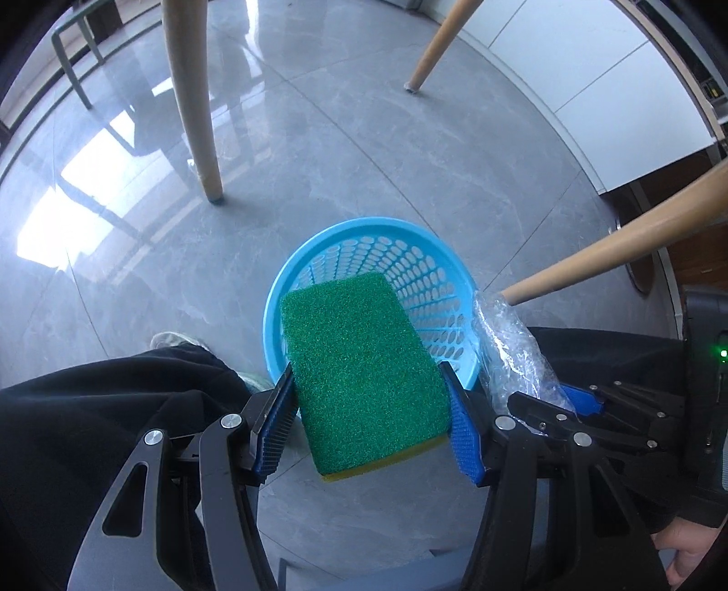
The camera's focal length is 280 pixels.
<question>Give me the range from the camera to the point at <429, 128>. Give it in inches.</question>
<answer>about 25.8 inches</answer>
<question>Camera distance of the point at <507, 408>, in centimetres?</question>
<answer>about 17.1 centimetres</answer>
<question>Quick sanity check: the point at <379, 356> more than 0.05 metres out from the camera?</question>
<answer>yes</answer>
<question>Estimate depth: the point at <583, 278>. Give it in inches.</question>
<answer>about 12.8 inches</answer>
